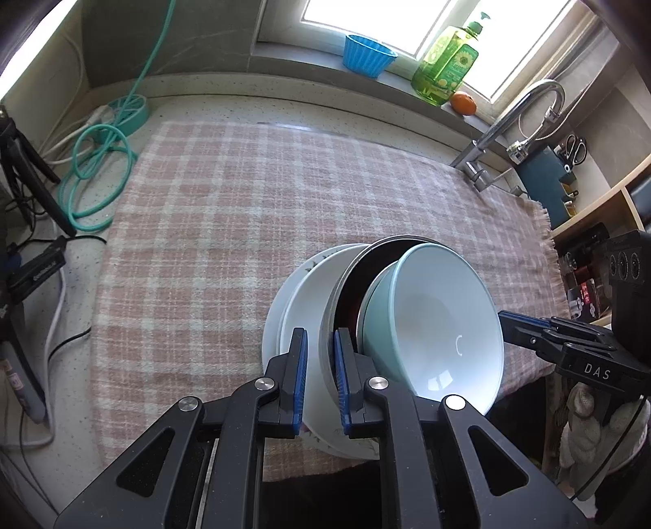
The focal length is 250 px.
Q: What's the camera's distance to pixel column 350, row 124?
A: 0.427 metres
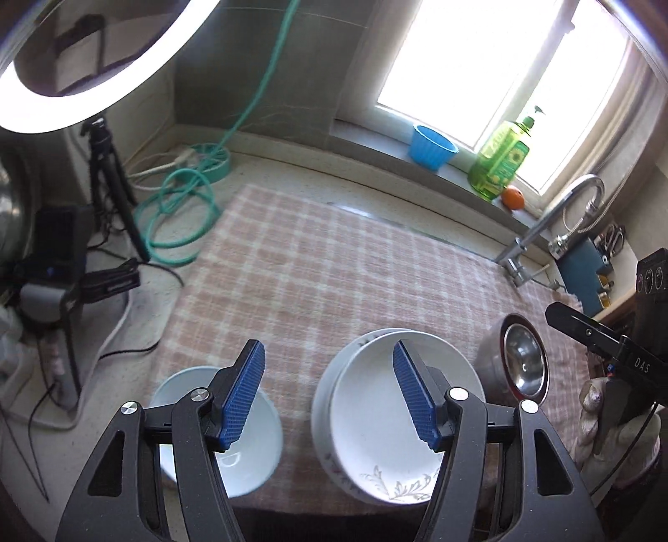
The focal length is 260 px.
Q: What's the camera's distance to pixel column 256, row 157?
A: 0.494 metres
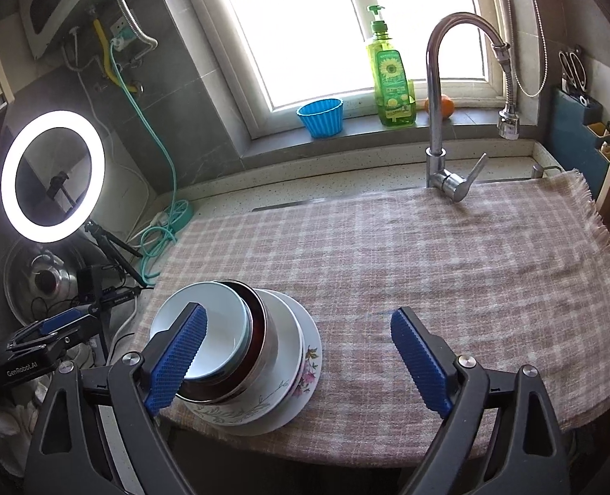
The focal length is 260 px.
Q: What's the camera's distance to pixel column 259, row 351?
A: 0.211 metres
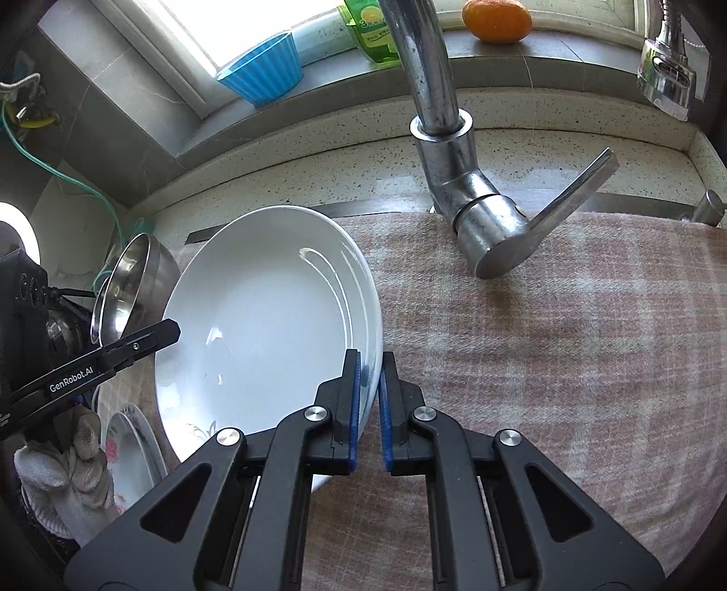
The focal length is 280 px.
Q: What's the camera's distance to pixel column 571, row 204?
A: 0.103 metres
